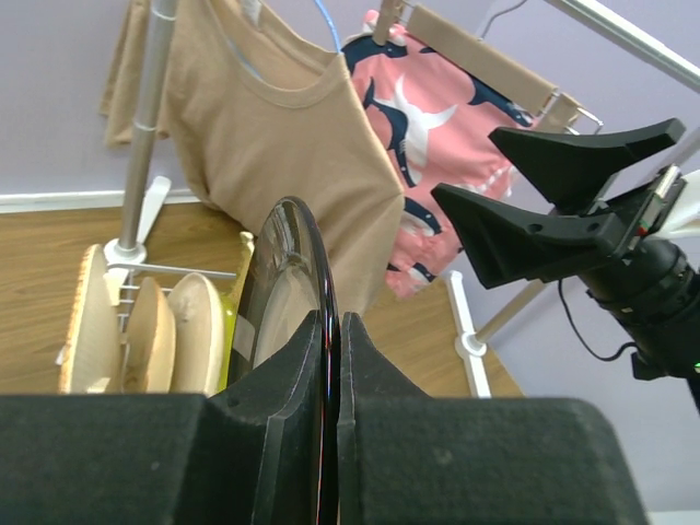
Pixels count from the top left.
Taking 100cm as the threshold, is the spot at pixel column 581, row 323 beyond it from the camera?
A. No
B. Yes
A
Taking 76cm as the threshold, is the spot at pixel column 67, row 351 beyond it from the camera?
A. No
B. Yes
A
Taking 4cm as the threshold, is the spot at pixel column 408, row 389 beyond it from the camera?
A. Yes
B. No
A
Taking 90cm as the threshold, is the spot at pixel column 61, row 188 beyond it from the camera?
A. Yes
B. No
B
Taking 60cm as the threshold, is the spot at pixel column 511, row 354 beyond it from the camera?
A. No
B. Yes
B
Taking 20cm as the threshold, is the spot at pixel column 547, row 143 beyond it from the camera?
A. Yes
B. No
A
